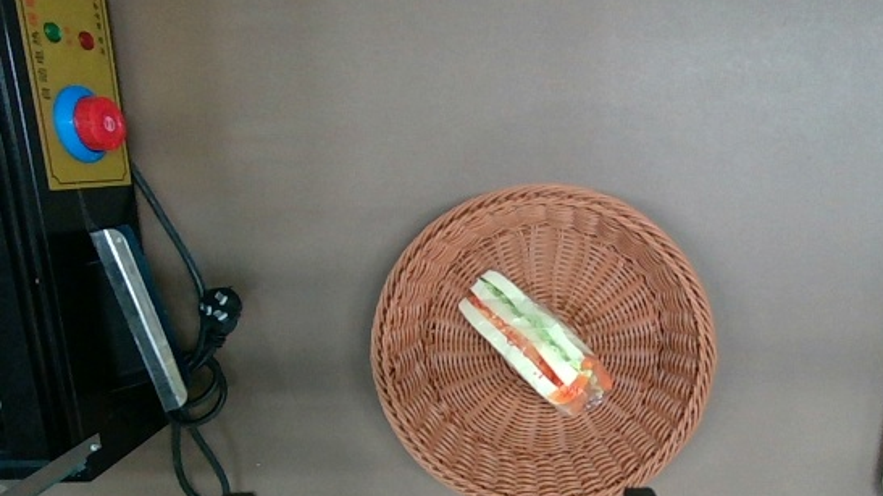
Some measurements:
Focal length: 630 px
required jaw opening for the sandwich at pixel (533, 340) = 5.1 cm
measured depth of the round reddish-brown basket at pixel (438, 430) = 57.5 cm
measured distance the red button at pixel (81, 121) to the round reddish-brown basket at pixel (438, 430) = 38.0 cm
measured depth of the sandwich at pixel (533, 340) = 48.7 cm
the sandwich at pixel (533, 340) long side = 15.1 cm
